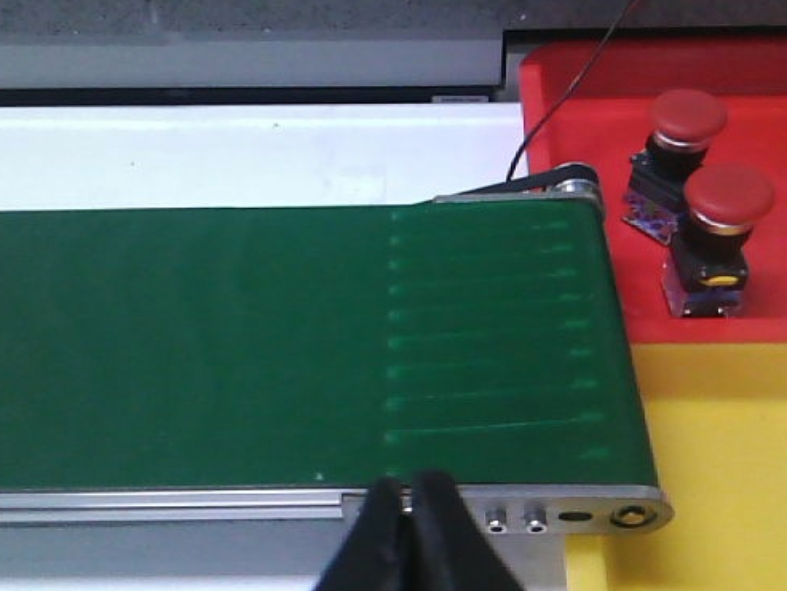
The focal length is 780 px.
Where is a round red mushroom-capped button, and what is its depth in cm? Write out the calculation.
Pixel: (687, 115)
Edges: (652, 116), (727, 116)
Size in the image = 727 - 652 = 75 px
True size ≈ 3.6 cm
Distance from the camera = focal length · true size / size in the image = 780 · 3.6 / 75 = 37.4 cm
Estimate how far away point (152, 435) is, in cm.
29.3
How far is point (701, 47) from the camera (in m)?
0.508
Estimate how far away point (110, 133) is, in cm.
53.7
